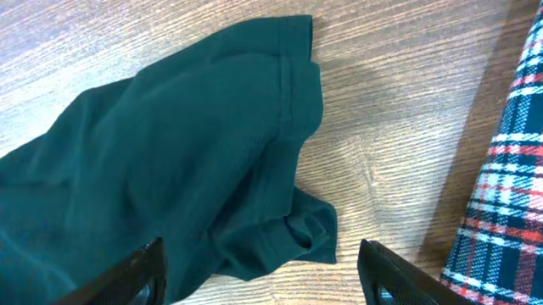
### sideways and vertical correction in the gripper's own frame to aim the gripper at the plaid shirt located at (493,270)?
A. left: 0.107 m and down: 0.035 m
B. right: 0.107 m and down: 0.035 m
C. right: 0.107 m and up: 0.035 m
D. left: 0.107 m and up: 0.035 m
B

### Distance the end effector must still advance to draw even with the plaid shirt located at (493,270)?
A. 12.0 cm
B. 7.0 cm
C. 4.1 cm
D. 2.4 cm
D

